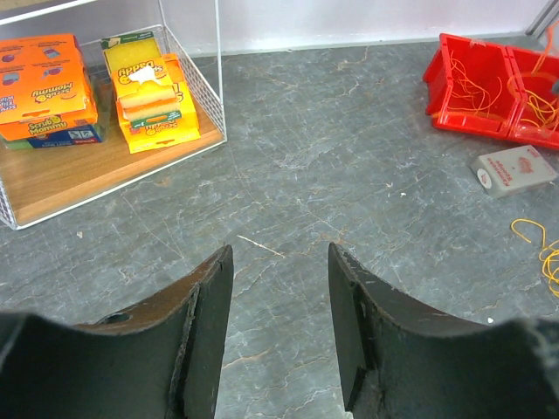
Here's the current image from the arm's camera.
Is the spot at pixel (72, 66) less than 100 centimetres away from where the picture was taken?
[A] Yes
[B] No
Answer: A
What is the depth value of the spot at pixel (463, 84)?
[A] 63.4 centimetres
[B] 41.0 centimetres
Answer: A
Length of the straight line joining the spot at pixel (303, 218) and the spot at pixel (417, 78)?
[A] 8.4 centimetres
[B] 39.4 centimetres
[C] 14.0 centimetres
[D] 23.5 centimetres
Answer: B
Checking: how far is the spot at pixel (337, 264) from my camera right now?
[A] 19.7 centimetres
[B] 12.3 centimetres
Answer: B
